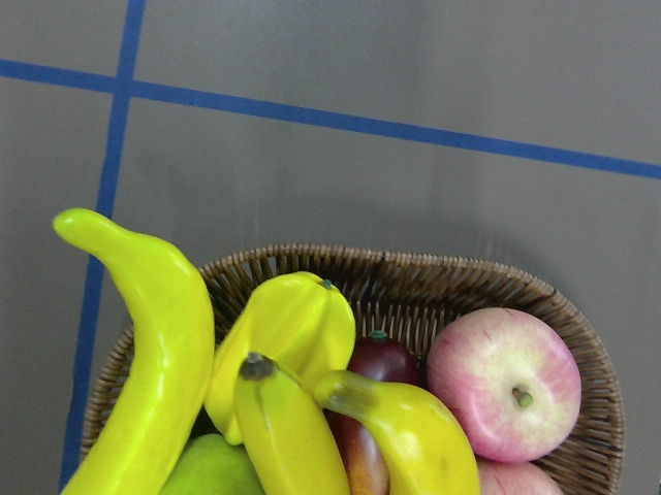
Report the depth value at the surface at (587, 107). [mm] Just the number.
329

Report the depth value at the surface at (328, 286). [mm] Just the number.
253

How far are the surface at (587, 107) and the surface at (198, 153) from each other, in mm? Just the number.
265

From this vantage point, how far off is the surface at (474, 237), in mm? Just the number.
321

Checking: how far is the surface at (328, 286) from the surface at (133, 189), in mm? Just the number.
139

